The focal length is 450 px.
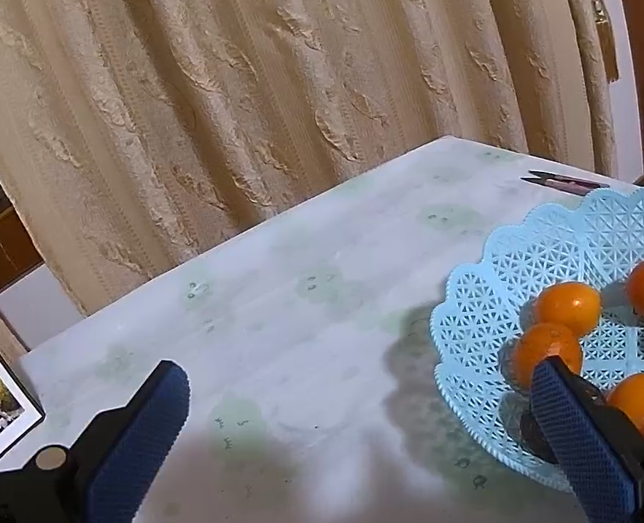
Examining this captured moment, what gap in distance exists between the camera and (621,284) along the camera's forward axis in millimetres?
244

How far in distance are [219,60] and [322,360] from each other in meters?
0.568

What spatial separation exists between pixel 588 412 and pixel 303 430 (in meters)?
0.218

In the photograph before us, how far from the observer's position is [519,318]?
0.254 metres

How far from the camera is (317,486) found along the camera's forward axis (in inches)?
9.11

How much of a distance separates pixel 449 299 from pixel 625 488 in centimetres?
18.6

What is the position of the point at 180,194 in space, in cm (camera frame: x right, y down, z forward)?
(-24.2, -11.2, 73.2)

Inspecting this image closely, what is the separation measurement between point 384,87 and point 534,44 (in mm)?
328

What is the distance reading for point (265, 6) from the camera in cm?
59.5

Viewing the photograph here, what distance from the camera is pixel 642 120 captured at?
118.5 cm

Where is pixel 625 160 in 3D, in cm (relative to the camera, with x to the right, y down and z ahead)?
(99.3, -32.5, 120.7)

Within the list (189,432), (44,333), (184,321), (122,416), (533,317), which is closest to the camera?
(122,416)

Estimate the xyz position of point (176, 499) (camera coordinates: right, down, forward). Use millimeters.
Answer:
(-97, 156, 255)

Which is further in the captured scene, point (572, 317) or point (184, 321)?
point (184, 321)

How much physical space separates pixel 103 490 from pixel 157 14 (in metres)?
0.621

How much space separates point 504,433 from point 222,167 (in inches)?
24.40

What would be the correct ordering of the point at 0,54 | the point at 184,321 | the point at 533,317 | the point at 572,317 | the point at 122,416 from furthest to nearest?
the point at 0,54 → the point at 184,321 → the point at 533,317 → the point at 572,317 → the point at 122,416

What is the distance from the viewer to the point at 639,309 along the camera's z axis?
21.1 cm

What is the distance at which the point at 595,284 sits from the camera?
0.254 m

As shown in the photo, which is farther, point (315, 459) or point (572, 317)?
point (315, 459)

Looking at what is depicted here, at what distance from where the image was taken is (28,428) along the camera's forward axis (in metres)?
0.372

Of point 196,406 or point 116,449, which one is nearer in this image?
point 116,449

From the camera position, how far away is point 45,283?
70.8 cm
